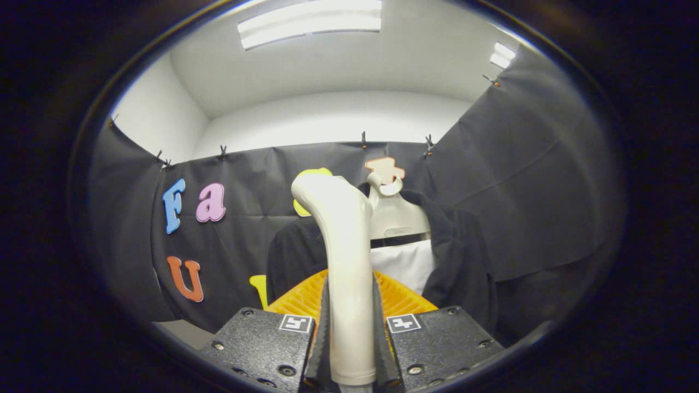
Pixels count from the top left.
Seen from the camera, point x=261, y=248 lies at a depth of 64.1cm.
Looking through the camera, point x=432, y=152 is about 88.6cm away.
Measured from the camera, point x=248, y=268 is 59.4cm away.
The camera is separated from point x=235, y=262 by 59.0cm.
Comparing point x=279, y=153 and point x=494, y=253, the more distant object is point x=279, y=153.
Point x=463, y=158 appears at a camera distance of 63.3cm.
